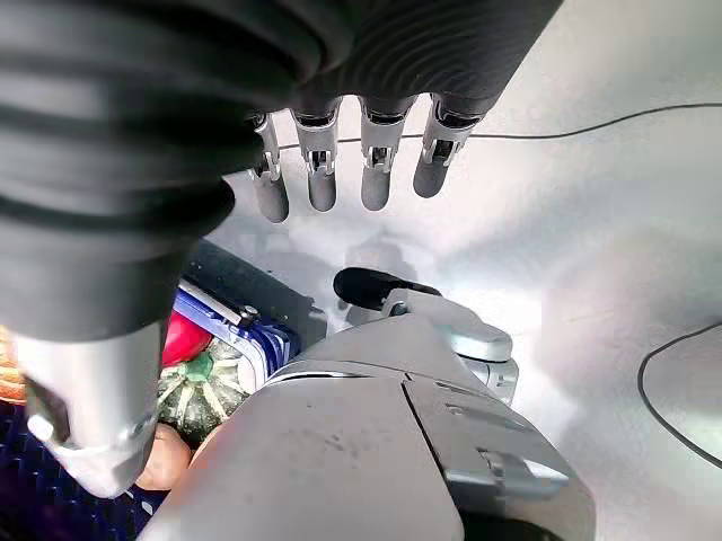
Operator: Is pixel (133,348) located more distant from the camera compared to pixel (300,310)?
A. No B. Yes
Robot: A. No
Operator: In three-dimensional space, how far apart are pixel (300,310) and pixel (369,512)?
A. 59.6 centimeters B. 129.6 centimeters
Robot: A. 59.6 centimeters
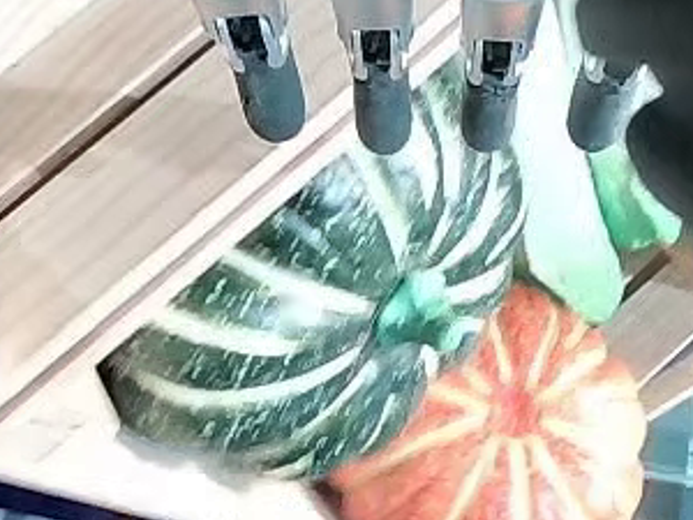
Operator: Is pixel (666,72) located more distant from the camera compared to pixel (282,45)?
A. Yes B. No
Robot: B. No
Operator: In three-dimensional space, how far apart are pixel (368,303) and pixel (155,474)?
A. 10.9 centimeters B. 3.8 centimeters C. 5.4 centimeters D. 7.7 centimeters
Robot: A. 10.9 centimeters
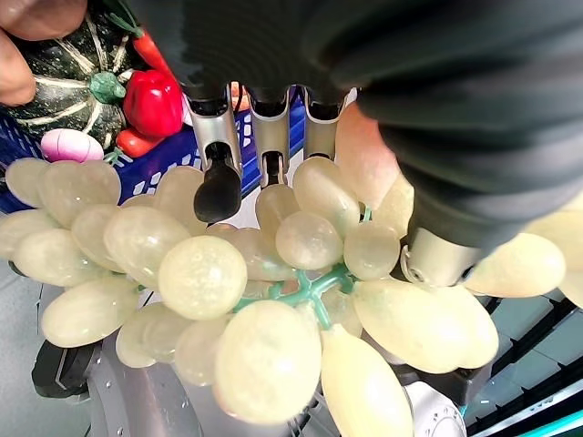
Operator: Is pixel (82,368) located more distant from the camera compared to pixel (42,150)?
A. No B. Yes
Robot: A. No
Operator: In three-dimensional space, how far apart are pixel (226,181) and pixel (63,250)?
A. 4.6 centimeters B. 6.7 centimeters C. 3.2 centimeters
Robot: B. 6.7 centimeters
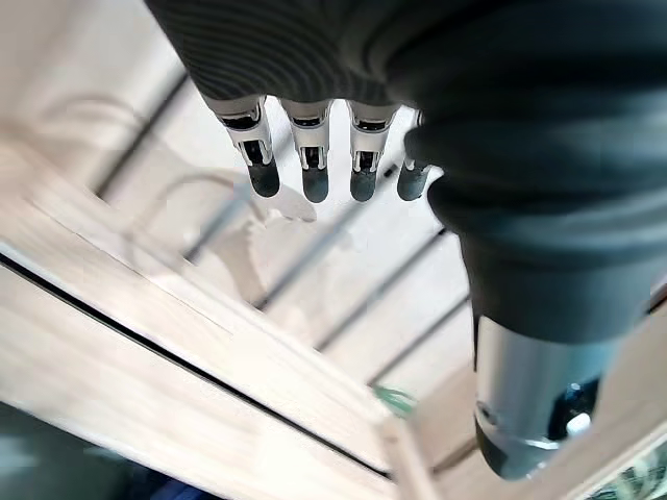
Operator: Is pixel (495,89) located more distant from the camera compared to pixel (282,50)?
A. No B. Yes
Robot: A. No
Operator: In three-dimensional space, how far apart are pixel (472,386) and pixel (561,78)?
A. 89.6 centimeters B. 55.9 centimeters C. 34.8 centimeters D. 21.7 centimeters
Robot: C. 34.8 centimeters
